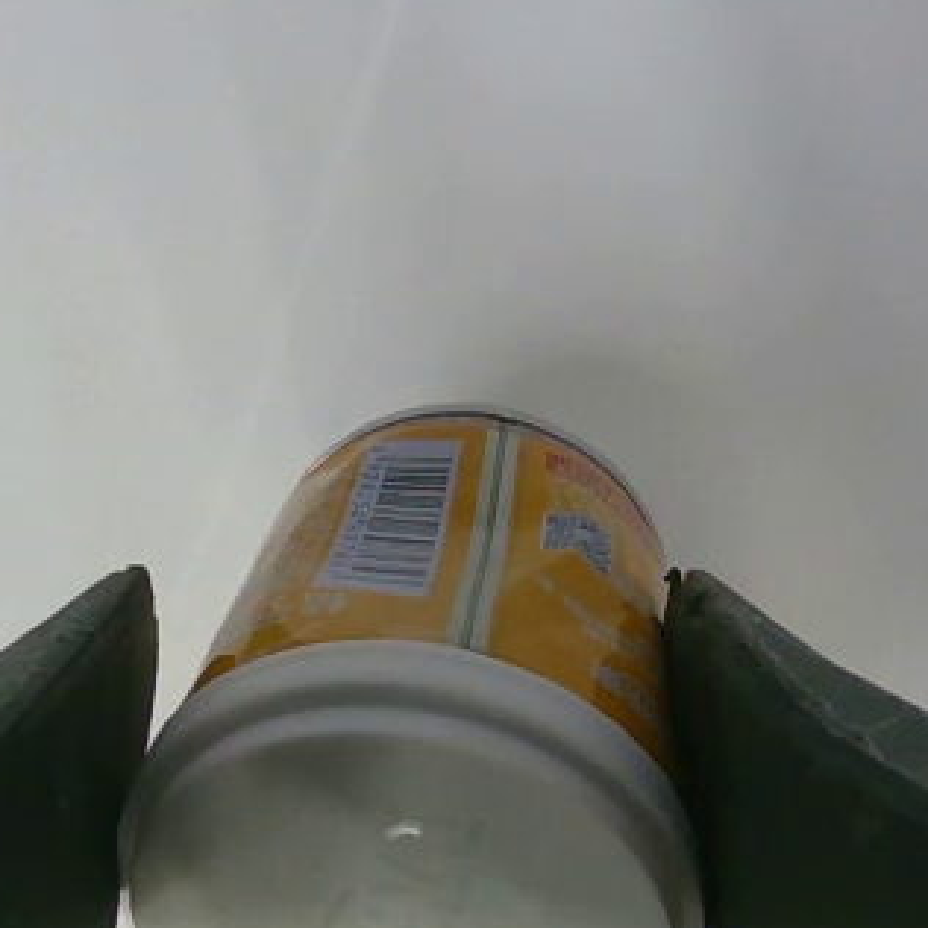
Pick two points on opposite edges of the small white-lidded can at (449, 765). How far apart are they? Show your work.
Physical size ~ 5.6 cm
Endpoints: (131, 799), (666, 742)
Size in the image = sqrt((666 - 131)**2 + (799 - 742)**2) = 538 px
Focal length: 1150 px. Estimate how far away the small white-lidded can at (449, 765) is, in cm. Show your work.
Distance = focal length * physical size / size in the image = 1150 * 5.6 / 538 = 12.0 cm
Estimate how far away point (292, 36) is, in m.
0.22
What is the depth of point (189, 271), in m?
0.24
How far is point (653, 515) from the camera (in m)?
0.18
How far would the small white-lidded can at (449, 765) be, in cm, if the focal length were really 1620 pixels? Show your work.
Distance = focal length * physical size / size in the image = 1620 * 5.6 / 538 = 16.9 cm
